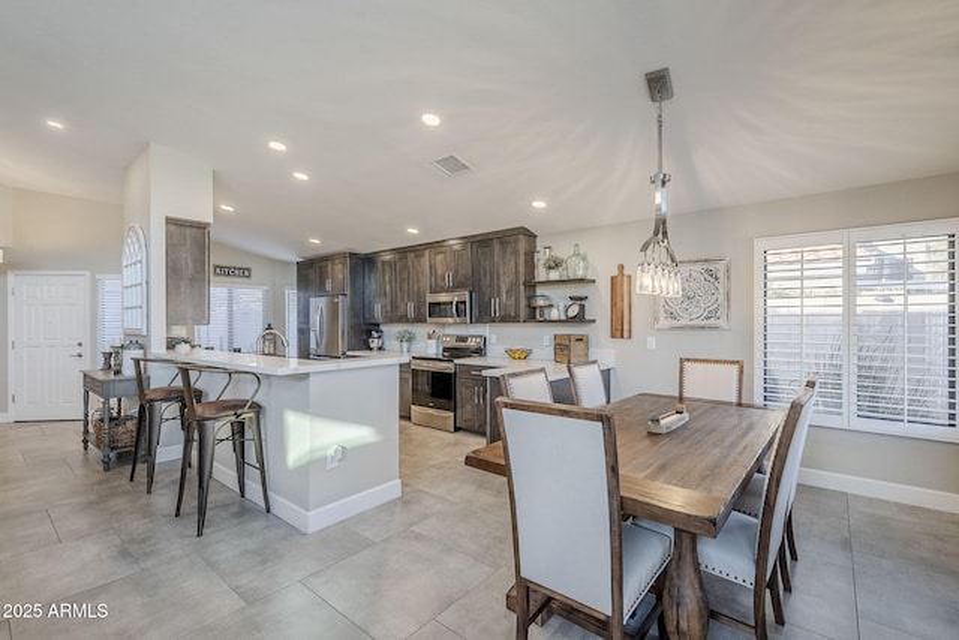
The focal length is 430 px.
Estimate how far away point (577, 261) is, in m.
4.74
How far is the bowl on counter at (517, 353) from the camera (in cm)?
520.3
